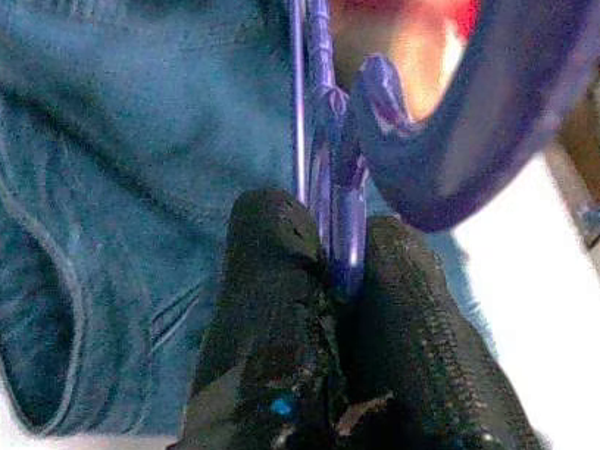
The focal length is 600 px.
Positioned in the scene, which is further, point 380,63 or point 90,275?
point 90,275

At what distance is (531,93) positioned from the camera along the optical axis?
0.061 meters

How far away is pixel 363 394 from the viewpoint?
0.066 m

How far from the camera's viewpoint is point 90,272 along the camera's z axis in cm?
20.6

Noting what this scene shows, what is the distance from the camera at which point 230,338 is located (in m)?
0.064

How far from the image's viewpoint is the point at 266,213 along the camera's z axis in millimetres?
81

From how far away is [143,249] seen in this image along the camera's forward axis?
24.5 centimetres

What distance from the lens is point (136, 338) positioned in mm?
212

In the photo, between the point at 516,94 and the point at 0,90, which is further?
the point at 0,90

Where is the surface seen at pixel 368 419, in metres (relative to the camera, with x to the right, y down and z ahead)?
(0.007, 0.020, 0.064)

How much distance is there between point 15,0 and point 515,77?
0.587 ft

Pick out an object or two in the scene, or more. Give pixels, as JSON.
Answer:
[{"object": "purple hanger", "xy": [503, 56]}]

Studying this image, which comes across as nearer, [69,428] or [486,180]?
[486,180]

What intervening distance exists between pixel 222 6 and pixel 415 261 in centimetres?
23.3

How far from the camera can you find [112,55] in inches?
8.51

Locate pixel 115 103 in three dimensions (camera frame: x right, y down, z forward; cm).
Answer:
(-7.0, -4.6, 22.2)

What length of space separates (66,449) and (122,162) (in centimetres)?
11.1
